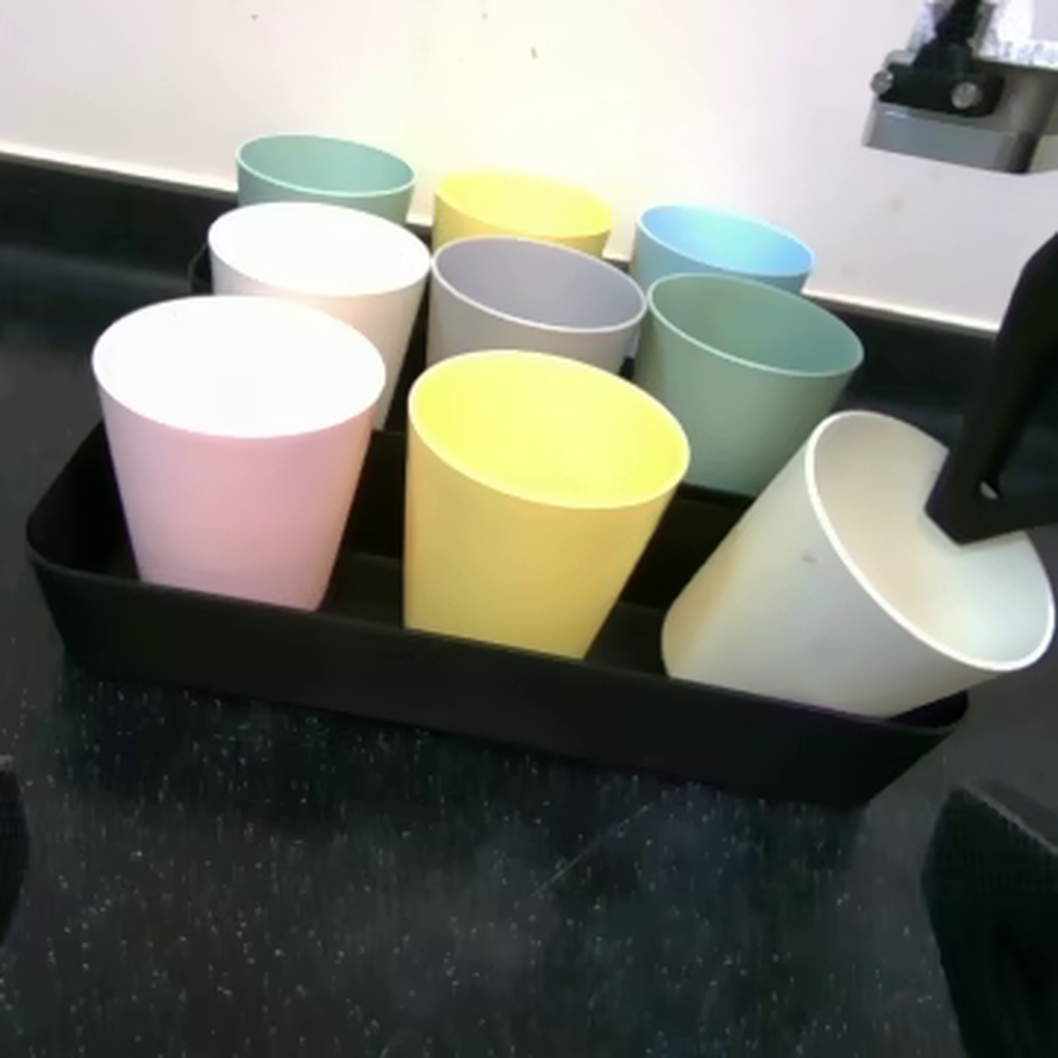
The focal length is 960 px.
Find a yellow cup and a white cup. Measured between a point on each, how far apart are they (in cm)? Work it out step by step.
Yellow cup: pixel (548, 451), depth ≈ 28.8 cm
White cup: pixel (853, 615), depth ≈ 23.0 cm
Difference in the image plane ≈ 8.1 cm
Depth difference = 28.8 − 23.0 = 5.8 cm
Distance = √(difference in the image plane² + depth difference²) = √(8.1² + 5.8²) = 10.0 cm
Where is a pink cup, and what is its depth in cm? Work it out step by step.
Pixel: (242, 380)
Edge pixels: (202, 588), (250, 298)
Span in the image = √((250 − 202)² + (588 − 298)²) = 294 px
Actual span ≈ 8.6 cm
Distance = focal length × actual span / span in the image = 960 × 8.6 / 294 = 28.1 cm
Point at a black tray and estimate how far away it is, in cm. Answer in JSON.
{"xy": [333, 659], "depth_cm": 26.1}
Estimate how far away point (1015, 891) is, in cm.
8.3
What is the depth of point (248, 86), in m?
0.444
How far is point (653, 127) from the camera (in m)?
0.440
